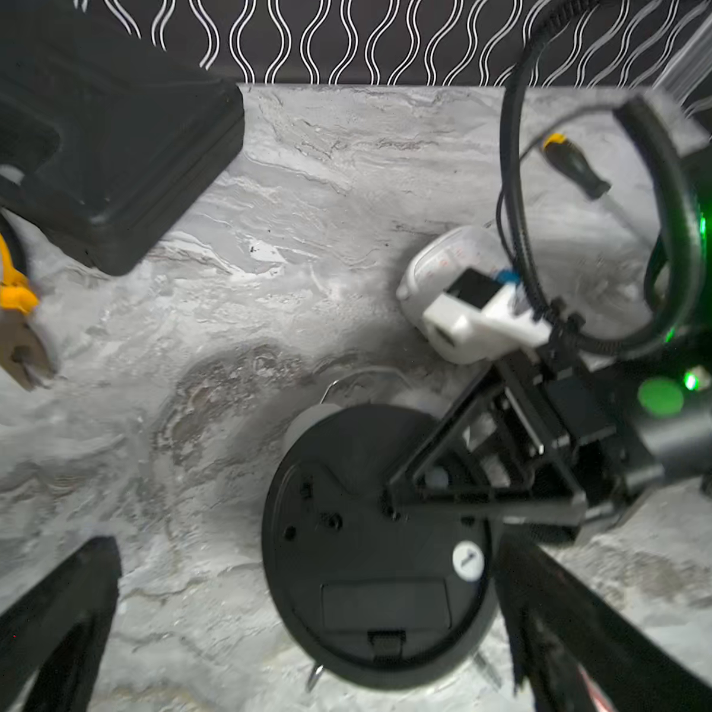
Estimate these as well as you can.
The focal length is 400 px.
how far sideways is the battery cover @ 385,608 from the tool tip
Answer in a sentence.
Laterally, the battery cover @ 385,608 lies away from the gripper tips by 0.031 m right.
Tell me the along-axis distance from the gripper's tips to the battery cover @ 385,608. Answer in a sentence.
For the fingertips to be even with the battery cover @ 385,608, the arm must advance 0.040 m.
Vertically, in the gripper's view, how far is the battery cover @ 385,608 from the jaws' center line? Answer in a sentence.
In the gripper frame, the battery cover @ 385,608's up/down displacement from the approach line is 0.084 m down.
